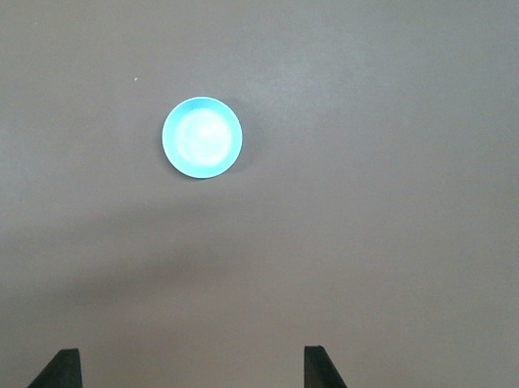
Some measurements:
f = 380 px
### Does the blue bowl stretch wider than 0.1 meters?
yes

